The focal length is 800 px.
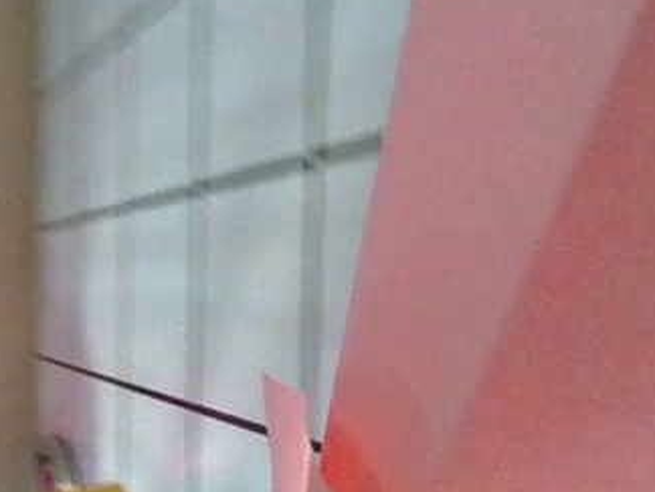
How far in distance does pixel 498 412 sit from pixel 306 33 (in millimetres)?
157

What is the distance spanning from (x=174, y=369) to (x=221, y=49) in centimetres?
15.0

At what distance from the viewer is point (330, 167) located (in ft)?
0.904

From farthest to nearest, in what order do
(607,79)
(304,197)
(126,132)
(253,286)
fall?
(126,132)
(253,286)
(304,197)
(607,79)

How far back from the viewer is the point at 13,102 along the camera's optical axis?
2.223 feet

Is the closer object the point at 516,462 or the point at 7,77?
the point at 516,462

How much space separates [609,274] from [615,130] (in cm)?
3.1

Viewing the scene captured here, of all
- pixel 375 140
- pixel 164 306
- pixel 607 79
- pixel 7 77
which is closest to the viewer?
pixel 607 79

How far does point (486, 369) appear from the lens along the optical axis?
0.205m

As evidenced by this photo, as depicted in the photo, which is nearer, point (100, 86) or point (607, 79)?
point (607, 79)

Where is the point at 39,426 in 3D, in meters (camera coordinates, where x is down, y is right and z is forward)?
(0.144, -0.231, 0.615)

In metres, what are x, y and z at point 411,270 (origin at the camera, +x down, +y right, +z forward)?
(0.007, 0.024, 0.234)

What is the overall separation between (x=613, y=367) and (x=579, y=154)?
0.158 feet

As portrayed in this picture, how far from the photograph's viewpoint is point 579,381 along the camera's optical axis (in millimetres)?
181

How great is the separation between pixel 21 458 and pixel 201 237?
1.345 feet

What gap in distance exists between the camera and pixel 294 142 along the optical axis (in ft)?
0.976

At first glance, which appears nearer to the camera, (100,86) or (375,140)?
(375,140)

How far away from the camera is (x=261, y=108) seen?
0.319m

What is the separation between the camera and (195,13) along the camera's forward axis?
0.379 meters

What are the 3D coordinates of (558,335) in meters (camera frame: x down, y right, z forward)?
(0.021, 0.053, 0.187)

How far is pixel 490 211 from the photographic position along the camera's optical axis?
208mm

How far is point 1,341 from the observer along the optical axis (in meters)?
0.660

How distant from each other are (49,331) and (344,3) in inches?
16.11
